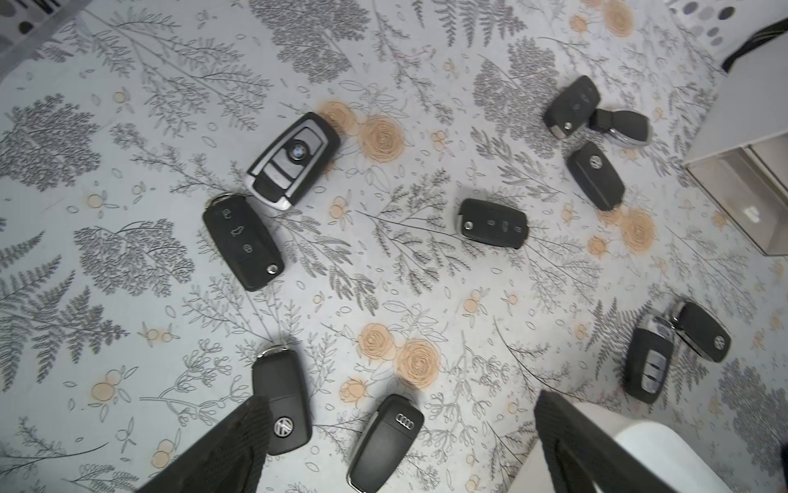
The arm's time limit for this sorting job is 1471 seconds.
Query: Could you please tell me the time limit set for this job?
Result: 1471 seconds
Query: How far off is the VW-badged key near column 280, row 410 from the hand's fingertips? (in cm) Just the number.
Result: 14.0
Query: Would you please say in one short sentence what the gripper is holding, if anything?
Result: The gripper is not holding anything.
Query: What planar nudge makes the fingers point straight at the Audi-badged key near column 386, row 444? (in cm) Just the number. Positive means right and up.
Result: -0.9, -12.4
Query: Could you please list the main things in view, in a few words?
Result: Car key fobs, floral-patterned surface, white containers, gripper fingers
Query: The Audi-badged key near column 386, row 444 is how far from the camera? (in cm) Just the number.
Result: 20.4
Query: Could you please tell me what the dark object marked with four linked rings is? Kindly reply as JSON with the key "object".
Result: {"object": "car key fob"}
